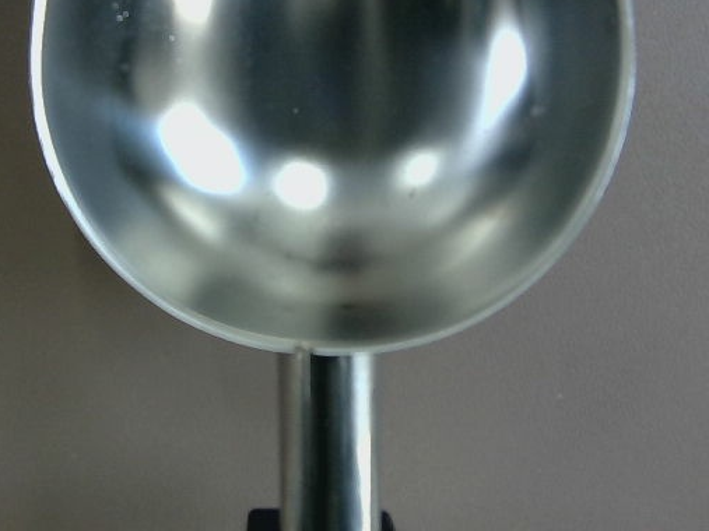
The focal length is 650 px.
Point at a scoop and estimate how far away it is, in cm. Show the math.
Position in the image: (334, 84)
Edges: (62, 194), (600, 194)
Apparent size = 600 - 62 = 538 px
True size ≈ 9.1 cm
Distance = focal length * true size / apparent size = 650 * 9.1 / 538 = 11.0 cm
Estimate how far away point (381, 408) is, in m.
0.167
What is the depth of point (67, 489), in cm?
17.5
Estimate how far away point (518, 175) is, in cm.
11.5
